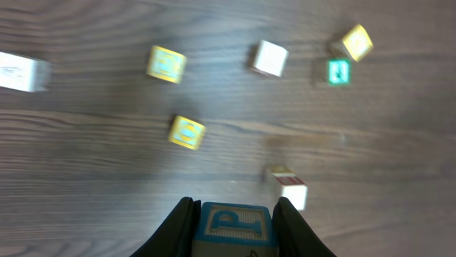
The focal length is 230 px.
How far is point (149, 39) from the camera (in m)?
0.253
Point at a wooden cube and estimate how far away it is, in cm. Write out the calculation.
Pixel: (271, 53)
Edges: (265, 74), (274, 44)
Size in the image = √((274 - 265)² + (74 - 44)²) = 31 px
Actual size ≈ 3.3 cm
Distance = focal length × actual size / size in the image = 230 × 3.3 / 31 = 24.5 cm
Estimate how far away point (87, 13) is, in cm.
23.5
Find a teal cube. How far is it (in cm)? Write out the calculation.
Pixel: (339, 66)
Edges: (338, 58), (338, 86)
Size in the image = 86 - 58 = 28 px
Actual size ≈ 3.2 cm
Distance = focal length × actual size / size in the image = 230 × 3.2 / 28 = 26.3 cm
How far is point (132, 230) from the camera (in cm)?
29.6
